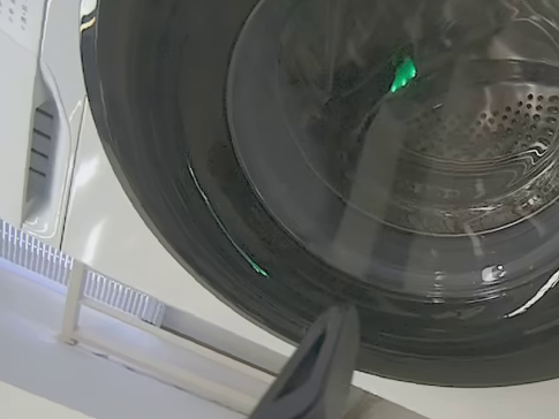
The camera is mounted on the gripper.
The estimated depth of pixel (x=438, y=73) from the camera is 15.2 inches.
Relative to the camera, pixel (x=408, y=56) sits at a depth of 15.1 inches.
Pixel (x=365, y=59) is at a depth of 15.5 inches.
